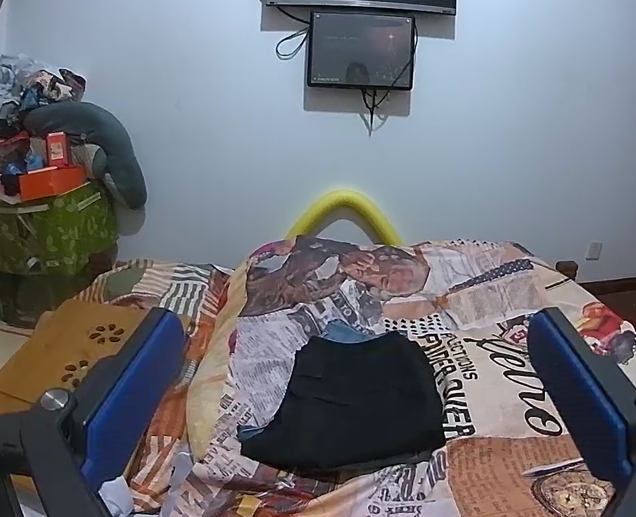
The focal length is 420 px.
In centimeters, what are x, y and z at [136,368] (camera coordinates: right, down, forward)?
(-4.6, 2.9, 9.6)

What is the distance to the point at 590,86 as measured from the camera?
1.428 metres

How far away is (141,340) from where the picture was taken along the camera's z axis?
0.104 meters

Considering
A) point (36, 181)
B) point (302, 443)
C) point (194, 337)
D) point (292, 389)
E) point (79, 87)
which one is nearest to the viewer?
point (302, 443)

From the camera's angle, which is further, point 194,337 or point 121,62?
point 121,62

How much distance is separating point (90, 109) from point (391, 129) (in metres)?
1.200

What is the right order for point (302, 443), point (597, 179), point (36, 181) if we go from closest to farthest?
point (302, 443)
point (36, 181)
point (597, 179)

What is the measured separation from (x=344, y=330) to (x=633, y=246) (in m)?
1.887

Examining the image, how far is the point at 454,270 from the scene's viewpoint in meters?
0.895

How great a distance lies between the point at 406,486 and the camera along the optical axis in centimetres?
45.9

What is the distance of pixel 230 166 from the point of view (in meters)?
1.622

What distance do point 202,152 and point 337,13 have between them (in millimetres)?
762

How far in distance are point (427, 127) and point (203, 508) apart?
149.6cm

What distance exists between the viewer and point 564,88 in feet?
4.727

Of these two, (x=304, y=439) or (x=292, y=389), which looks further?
(x=292, y=389)

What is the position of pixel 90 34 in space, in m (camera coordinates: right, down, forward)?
(-1.014, -0.907, 1.402)

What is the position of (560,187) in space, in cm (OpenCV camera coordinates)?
(108.5, -29.2, 162.5)

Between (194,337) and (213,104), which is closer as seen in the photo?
(194,337)

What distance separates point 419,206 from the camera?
1675 millimetres

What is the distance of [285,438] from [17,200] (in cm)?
130.2

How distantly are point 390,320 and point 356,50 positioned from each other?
1.031m

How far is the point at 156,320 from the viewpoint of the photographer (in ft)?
0.368

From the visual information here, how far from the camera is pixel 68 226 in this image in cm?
130.5
